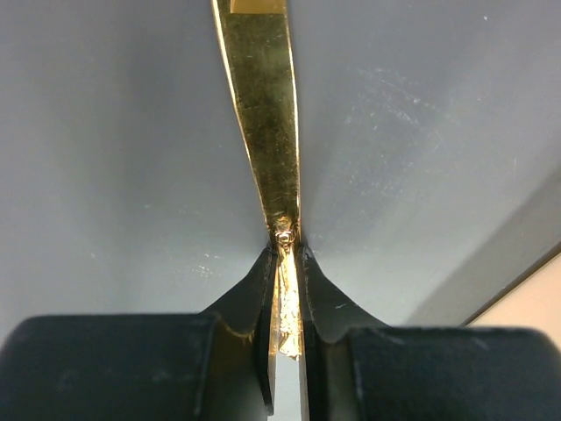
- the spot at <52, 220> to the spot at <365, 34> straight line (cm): 13.2
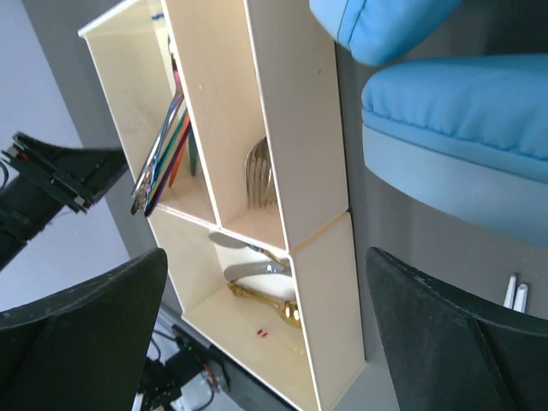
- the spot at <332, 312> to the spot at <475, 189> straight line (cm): 18.2
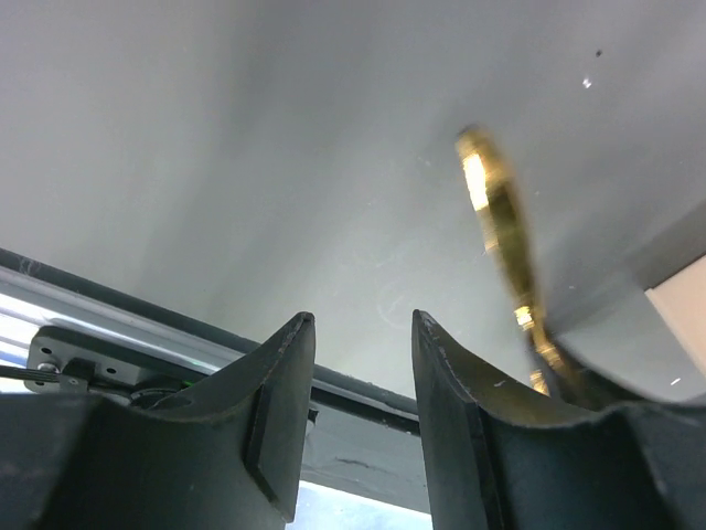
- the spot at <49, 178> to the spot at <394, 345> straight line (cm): 21.4
